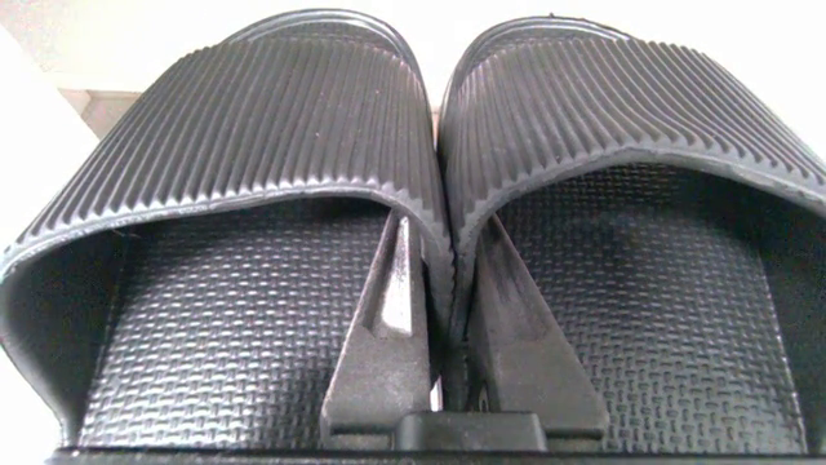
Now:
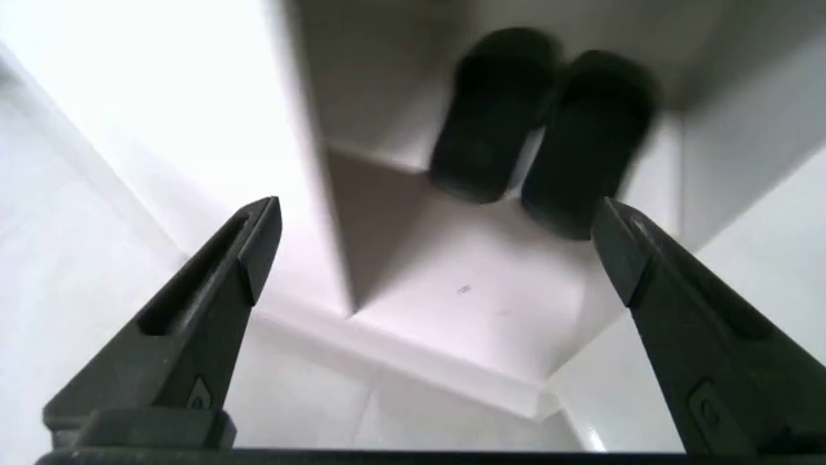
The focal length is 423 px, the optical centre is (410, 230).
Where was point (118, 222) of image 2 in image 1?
out of view
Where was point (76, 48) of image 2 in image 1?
out of view
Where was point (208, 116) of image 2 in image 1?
out of view
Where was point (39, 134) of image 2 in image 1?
out of view
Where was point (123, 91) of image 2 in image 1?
out of view
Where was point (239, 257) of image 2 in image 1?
on the gripper
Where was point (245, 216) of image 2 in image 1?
on the gripper
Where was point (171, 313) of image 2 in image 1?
on the gripper
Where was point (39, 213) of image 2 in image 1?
out of view
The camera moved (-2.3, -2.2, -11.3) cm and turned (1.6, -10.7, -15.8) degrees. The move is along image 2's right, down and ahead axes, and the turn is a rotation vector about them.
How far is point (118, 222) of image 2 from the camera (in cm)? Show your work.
Same point in image 1: out of view, so can't triangulate
Estimated depth ≈ 77.8 cm
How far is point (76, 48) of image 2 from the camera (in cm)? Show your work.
Same point in image 1: out of view, so can't triangulate
Estimated depth ≈ 29.6 cm
